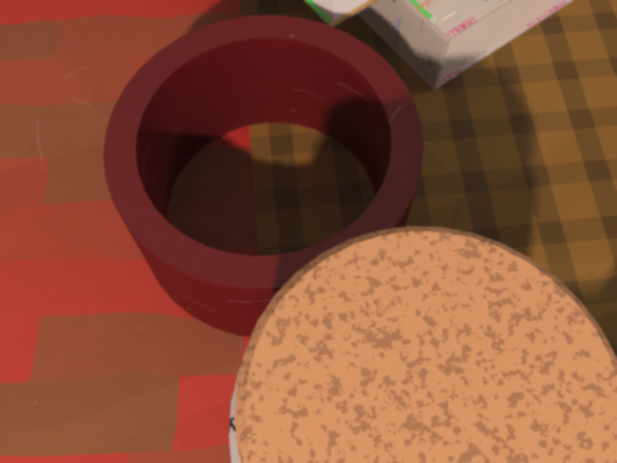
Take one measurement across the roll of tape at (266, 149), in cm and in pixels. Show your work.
True size ≈ 9.5 cm
Edges: (136, 243), (387, 63)
Apparent size = √((387 - 136)² + (243 - 63)²) = 309 px
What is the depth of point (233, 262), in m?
0.188
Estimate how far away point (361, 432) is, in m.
0.114
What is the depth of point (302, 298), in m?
0.124
